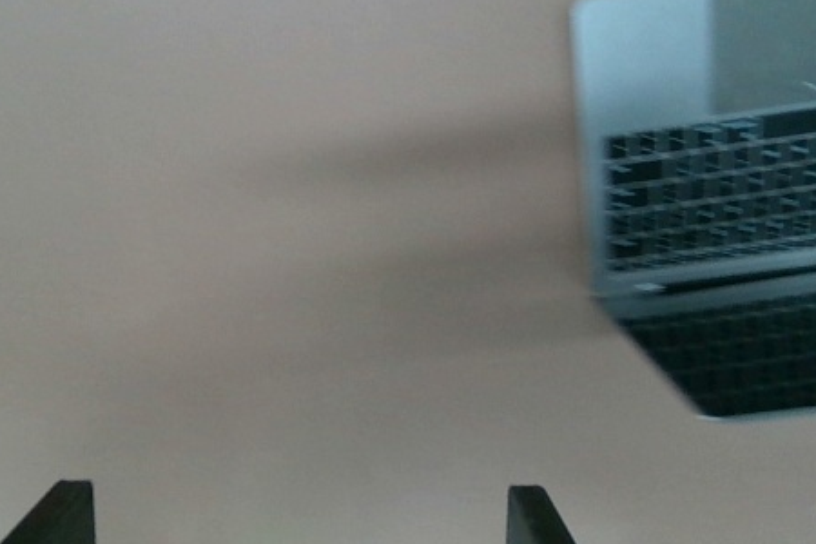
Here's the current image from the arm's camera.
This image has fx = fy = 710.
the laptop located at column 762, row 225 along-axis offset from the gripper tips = 32.5 cm
